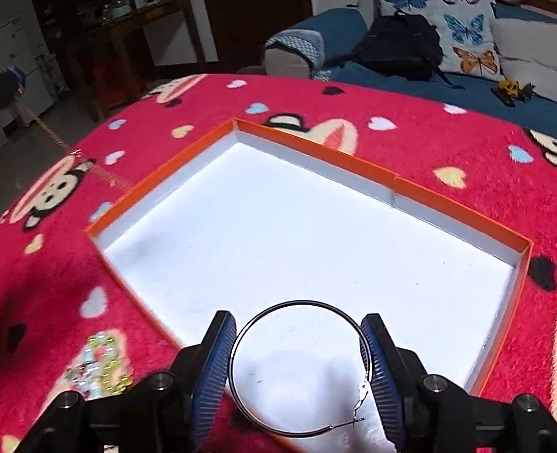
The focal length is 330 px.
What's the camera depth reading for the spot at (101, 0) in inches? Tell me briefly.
Looks like 88.5 inches.
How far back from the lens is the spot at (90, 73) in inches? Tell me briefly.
About 90.6 inches from the camera.
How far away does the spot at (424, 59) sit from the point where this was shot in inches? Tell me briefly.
42.2 inches or so.
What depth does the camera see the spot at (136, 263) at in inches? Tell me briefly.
9.9 inches from the camera.
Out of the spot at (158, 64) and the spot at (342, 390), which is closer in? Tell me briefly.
That's the spot at (342, 390).
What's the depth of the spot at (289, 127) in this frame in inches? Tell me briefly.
Looks like 14.3 inches.
